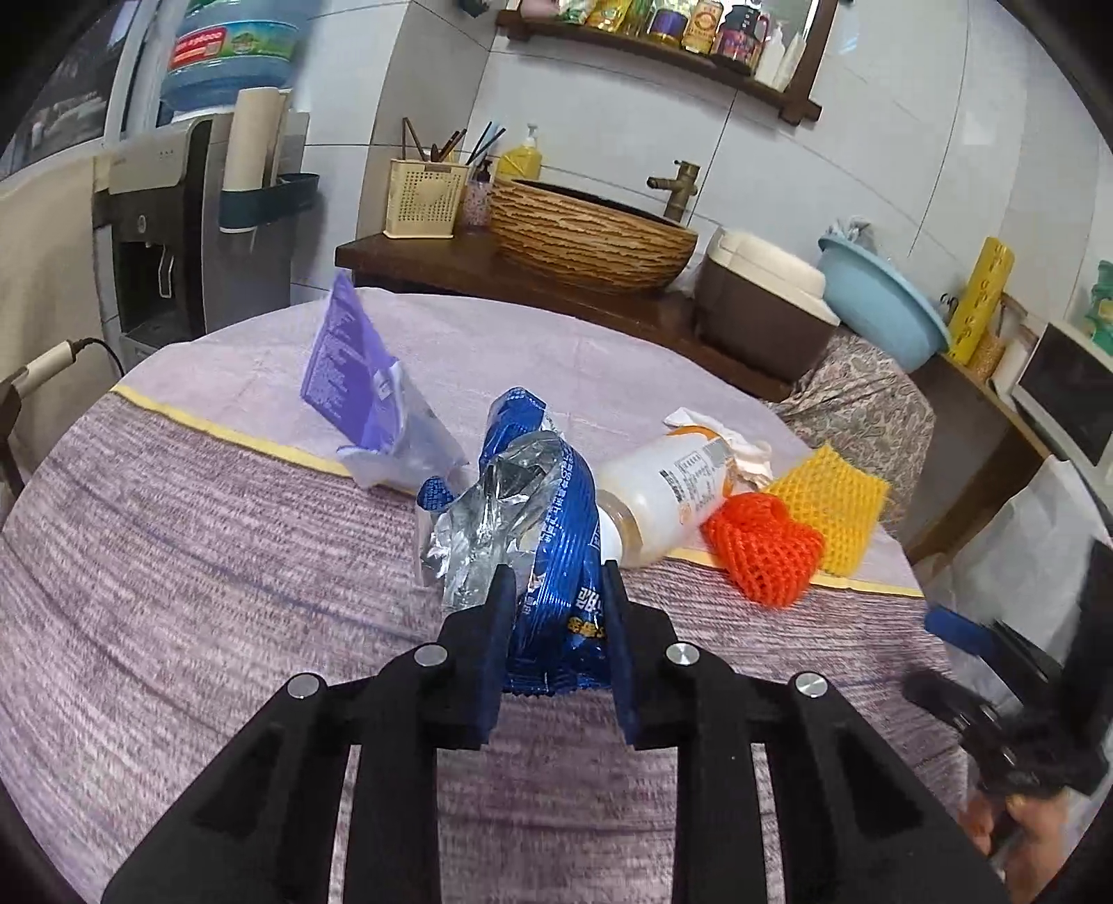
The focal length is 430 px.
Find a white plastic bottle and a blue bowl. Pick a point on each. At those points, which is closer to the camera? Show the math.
White plastic bottle: at (661, 494), depth ≈ 21.0 cm
Blue bowl: at (884, 298), depth ≈ 55.2 cm
Compare the depths: 21.0 < 55.2
Closer to the camera: white plastic bottle
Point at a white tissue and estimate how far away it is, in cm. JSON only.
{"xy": [751, 455], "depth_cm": 32.5}
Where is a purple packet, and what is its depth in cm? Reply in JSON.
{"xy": [347, 375], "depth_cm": 24.2}
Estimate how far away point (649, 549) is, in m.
0.208
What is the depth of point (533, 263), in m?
0.635
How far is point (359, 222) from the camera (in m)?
0.631
